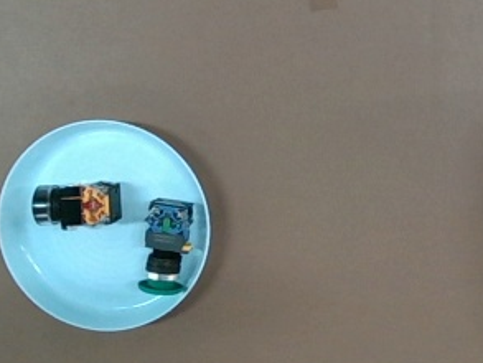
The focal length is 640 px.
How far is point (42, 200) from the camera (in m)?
0.539
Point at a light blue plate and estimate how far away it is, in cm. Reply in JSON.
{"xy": [79, 274], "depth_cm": 57.3}
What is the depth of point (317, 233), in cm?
56.2
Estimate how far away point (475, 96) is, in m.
0.547
